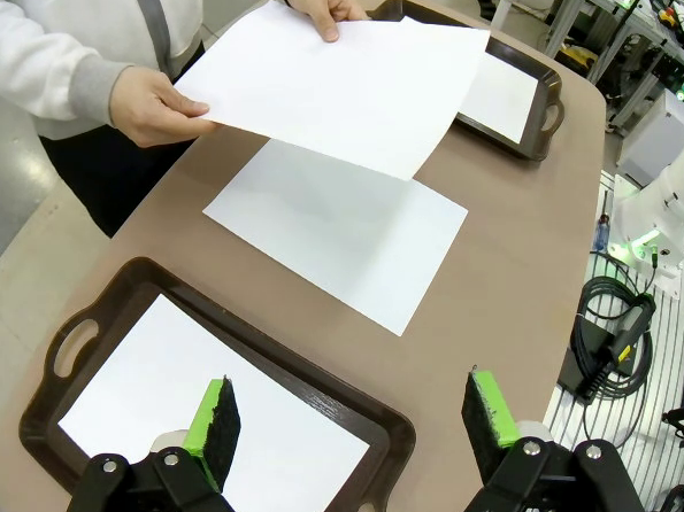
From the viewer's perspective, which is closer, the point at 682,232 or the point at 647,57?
the point at 682,232

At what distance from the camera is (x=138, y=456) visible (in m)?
0.381

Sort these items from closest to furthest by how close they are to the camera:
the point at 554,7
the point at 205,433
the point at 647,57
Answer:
the point at 205,433
the point at 647,57
the point at 554,7

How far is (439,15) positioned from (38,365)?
90.7cm

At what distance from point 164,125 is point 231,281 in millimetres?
204

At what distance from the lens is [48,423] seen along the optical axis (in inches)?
14.94

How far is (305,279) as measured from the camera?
0.497m

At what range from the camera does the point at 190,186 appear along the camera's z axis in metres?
0.533

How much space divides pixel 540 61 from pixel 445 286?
589 mm

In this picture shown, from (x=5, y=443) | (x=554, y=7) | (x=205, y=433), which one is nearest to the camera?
(x=205, y=433)

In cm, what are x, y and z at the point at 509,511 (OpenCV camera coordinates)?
(3.7, 5.6, 7.3)

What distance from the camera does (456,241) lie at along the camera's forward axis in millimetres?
544

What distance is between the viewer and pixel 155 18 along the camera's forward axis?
470 mm

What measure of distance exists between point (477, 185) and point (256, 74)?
0.352 metres

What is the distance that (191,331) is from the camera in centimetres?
45.0

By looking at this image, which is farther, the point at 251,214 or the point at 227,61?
the point at 251,214

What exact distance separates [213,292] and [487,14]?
8.744ft

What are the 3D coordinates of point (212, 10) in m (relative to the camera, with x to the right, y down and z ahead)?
(-0.702, -1.332, 1.899)

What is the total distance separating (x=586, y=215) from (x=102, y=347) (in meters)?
0.726

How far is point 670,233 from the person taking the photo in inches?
26.24

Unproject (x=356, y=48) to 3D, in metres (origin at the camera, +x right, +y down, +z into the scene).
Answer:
(0.017, -0.226, 0.413)

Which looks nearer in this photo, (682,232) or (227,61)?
(227,61)

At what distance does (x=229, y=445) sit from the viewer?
12.7 cm
